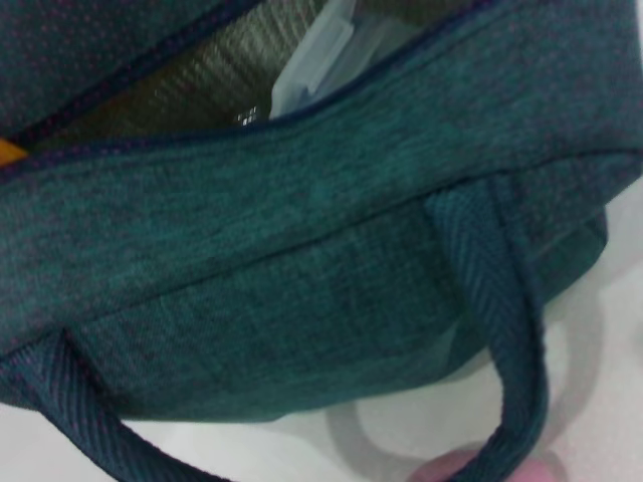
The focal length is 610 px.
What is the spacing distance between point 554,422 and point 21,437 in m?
0.294

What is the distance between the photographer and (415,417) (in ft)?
0.896

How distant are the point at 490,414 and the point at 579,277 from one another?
0.072 meters

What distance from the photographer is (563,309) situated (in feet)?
0.884

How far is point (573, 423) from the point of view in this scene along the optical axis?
0.246 meters

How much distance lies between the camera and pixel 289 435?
0.288m

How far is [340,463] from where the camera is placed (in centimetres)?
27.5

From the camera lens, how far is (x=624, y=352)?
0.252 meters

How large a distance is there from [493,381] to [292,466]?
9.9cm

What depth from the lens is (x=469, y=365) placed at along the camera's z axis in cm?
27.5

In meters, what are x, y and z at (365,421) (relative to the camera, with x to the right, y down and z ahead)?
(0.017, 0.081, 0.279)

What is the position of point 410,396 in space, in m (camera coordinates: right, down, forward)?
(0.037, 0.070, 0.278)

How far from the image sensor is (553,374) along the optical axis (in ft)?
0.846

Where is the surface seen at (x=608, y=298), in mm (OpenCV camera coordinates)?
(121, 24, 265)

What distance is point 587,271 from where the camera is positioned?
0.274 meters

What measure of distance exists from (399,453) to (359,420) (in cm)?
2.3
